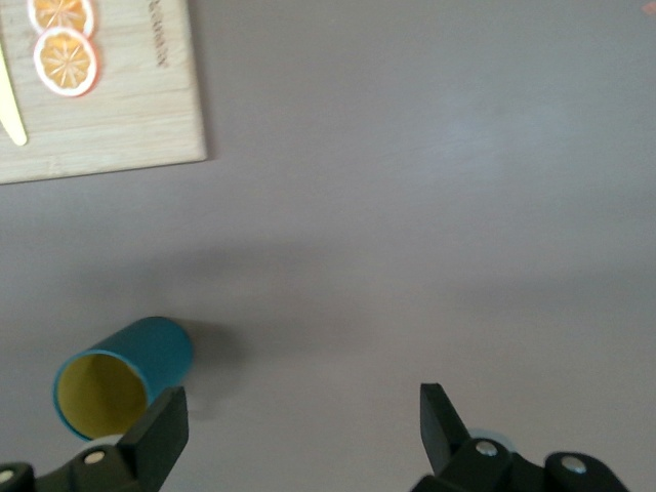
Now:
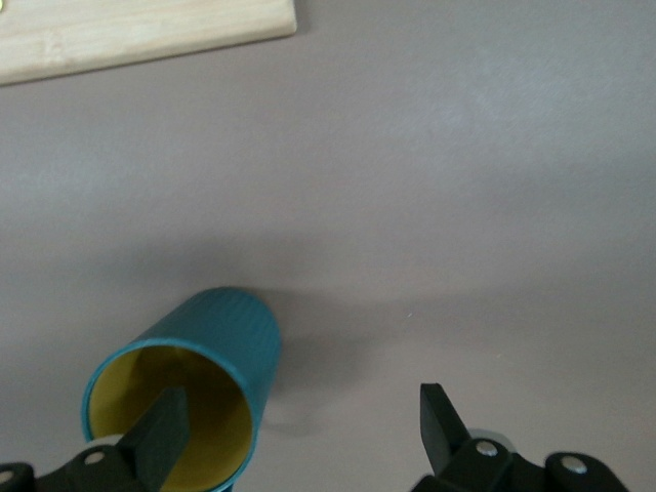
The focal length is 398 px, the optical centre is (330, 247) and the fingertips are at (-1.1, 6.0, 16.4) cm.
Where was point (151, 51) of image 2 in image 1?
[113, 168]
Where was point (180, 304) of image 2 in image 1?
[124, 327]
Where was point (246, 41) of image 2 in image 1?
[173, 163]
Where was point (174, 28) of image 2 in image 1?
[129, 157]
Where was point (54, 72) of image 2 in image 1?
[54, 177]
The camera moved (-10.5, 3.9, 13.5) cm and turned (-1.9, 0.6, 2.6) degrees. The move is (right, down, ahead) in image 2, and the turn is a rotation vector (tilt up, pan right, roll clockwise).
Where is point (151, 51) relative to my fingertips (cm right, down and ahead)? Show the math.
In image 1: (113, 168)
Lens distortion: small
Without the rotation = (113, 168) rotated by (1.9, -0.6, -2.6) degrees = (102, 164)
Parallax in y = 164 - 51 = 113 px
Pixels from centre = 164 - 247 = -83 px
Depth = (focal length * move down - pixels from centre * move ahead) / parallax = (398 * 3.9 - (-83) * 13.5) / 113 = (1552.2 - (-1120.5)) / 113 = 2672.7 / 113 = 23.7 cm
Right of the camera ~ -10.8 cm
Down from the camera ~ -11.8 cm
From the fingertips = (right, down, depth) - fingertips = (-10.8, -11.8, 23.7) - (-1.1, 6.0, 16.4) = (-9.7, -17.8, 7.3) cm
Between the fingers? no
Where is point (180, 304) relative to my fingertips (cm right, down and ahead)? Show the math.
In image 1: (124, 327)
Lens distortion: small
Without the rotation = (124, 327) rotated by (1.9, -0.6, -2.6) degrees = (124, 323)
Parallax in x = 124 - 180 = -56 px
Pixels from centre = 124 - 330 = -206 px
Depth = (focal length * move right - pixels from centre * move ahead) / parallax = (398 * (-10.5) - (-206) * 13.5) / (-56) = (-4179 - (-2781)) / (-56) = -1398 / (-56) = 25.0 cm
Right of the camera = (x - centre x) * depth / focal length = (180 - 330) * 25.0 / 398 = -9.4 cm
Down from the camera = (y - centre y) * depth / focal length = (304 - 247) * 25.0 / 398 = 3.6 cm
From the fingertips = (right, down, depth) - fingertips = (-9.4, 3.6, 25.0) - (-1.1, 6.0, 16.4) = (-8.3, -2.4, 8.6) cm
Between the fingers? no
